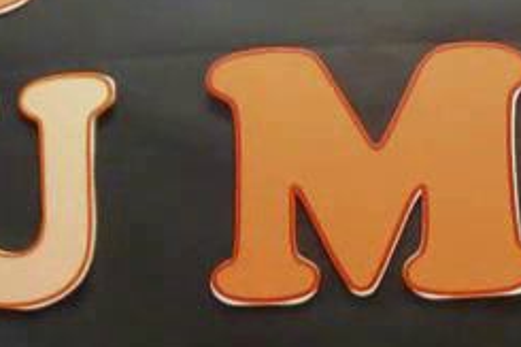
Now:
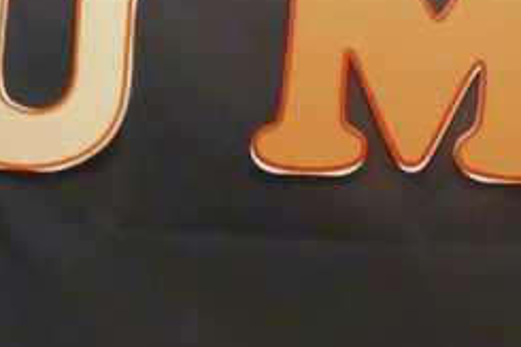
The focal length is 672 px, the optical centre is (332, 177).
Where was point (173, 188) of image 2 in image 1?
[144, 321]
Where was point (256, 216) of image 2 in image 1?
[223, 343]
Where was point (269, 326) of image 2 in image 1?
out of view
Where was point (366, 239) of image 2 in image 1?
out of view
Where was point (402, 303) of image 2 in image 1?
out of view
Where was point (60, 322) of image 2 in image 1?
out of view
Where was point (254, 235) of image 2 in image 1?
out of view
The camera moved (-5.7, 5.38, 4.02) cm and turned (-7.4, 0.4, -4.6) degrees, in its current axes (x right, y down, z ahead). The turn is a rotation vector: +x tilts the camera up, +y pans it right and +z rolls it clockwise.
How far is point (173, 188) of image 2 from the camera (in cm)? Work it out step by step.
Same point in image 1: (144, 321)
Lens distortion: too large to triangulate
Estimated depth ≈ 66.7 cm
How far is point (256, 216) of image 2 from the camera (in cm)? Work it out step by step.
Same point in image 1: (223, 343)
Lens distortion: too large to triangulate
Estimated depth ≈ 66.4 cm
